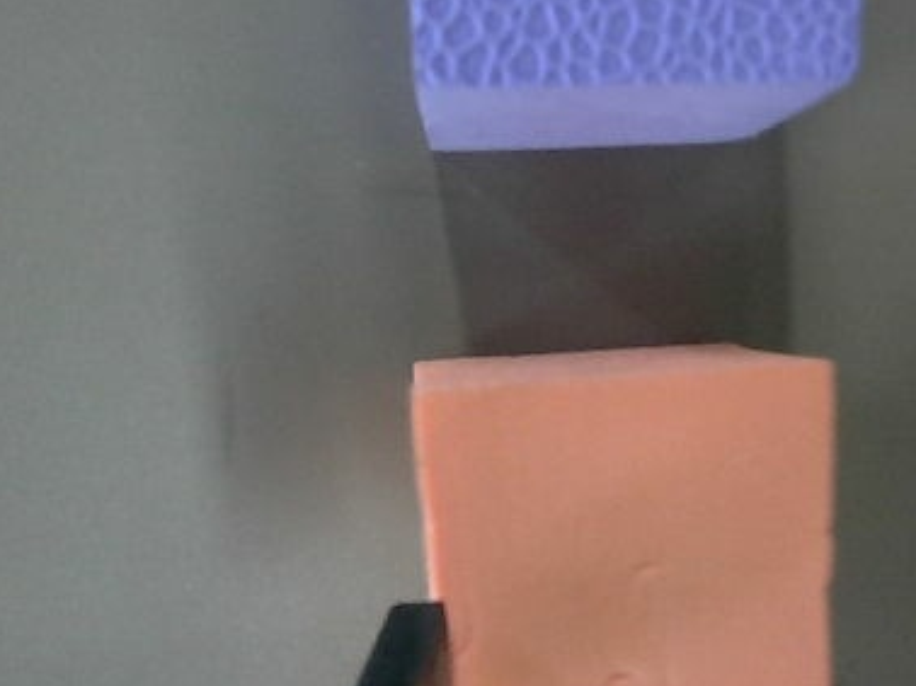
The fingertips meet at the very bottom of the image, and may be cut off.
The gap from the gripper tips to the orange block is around 2.5 cm.
